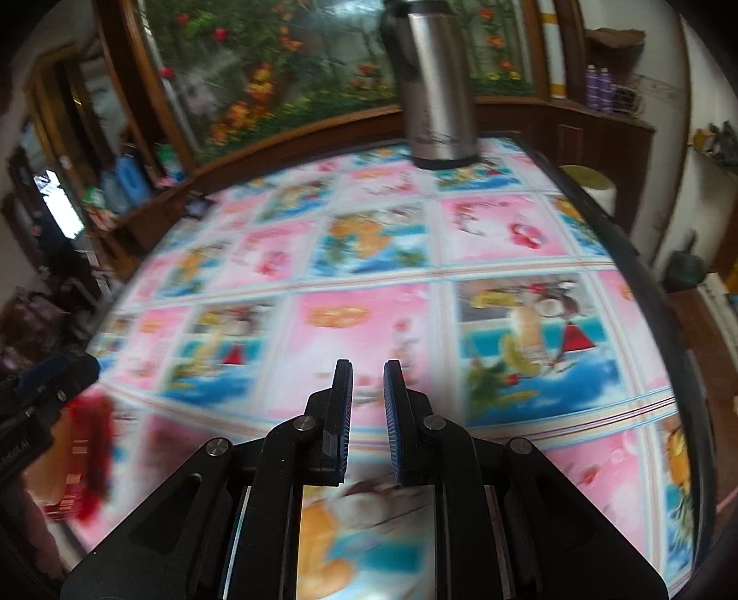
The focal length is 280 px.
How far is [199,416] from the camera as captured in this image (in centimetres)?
20.6

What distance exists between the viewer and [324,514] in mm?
136

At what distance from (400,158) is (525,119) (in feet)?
3.054

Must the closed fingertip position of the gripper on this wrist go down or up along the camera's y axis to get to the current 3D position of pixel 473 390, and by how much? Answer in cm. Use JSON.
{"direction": "down", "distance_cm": 2.2}

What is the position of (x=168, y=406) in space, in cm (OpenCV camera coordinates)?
(-19.6, 10.5, 21.9)

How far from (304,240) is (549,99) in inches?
50.10

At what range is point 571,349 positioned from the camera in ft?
0.547

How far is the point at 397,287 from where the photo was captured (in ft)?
0.827

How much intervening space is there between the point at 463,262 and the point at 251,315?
216 millimetres

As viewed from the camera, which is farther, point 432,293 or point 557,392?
point 432,293

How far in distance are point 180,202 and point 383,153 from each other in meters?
1.344

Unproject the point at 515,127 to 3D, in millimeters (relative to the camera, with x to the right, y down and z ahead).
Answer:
(660, -762, 945)

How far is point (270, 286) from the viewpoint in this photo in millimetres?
301

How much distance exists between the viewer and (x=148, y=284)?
1.371 feet

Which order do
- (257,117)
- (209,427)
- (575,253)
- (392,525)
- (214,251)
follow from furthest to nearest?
(257,117)
(214,251)
(575,253)
(209,427)
(392,525)

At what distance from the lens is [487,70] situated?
32.88 inches

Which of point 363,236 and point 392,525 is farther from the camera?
point 363,236

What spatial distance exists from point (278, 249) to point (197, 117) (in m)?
1.395

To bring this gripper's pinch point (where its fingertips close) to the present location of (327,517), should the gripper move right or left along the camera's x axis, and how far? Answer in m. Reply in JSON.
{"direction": "left", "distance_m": 0.024}

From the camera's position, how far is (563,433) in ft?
0.430

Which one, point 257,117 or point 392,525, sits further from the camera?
point 257,117

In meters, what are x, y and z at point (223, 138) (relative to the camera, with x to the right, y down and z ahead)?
(-0.723, -0.833, 1.145)

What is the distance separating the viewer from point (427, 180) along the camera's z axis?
38.5cm

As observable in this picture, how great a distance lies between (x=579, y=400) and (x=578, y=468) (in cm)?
4.7

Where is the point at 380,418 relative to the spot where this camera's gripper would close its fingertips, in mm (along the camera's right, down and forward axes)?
(9, 40, 46)

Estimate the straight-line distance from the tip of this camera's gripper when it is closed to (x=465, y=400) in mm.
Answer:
80

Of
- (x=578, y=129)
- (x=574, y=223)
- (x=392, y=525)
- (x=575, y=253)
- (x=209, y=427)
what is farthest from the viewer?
(x=578, y=129)
